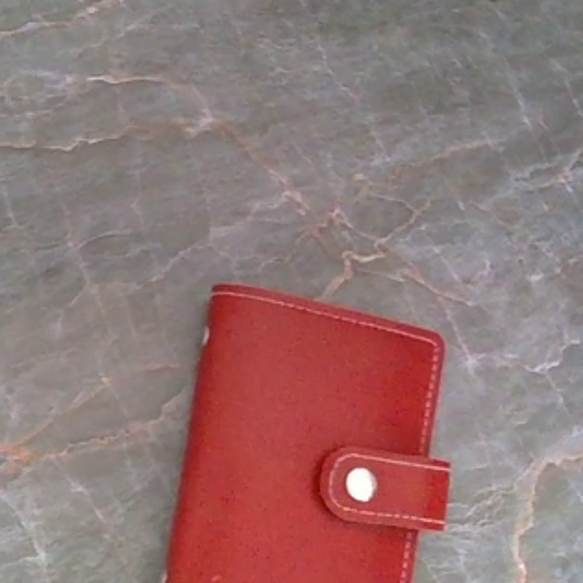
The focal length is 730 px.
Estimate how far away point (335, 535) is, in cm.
21.6
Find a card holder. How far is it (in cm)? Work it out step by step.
Location: (300, 474)
Endpoints: (183, 460), (446, 503)
Apparent size = √((446 − 183)² + (503 − 460)²) = 266 px
Real size ≈ 8.0 cm
Distance = focal length × real size / apparent size = 730 × 8.0 / 266 = 22.0 cm
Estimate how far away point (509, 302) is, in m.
0.25
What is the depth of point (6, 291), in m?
0.23
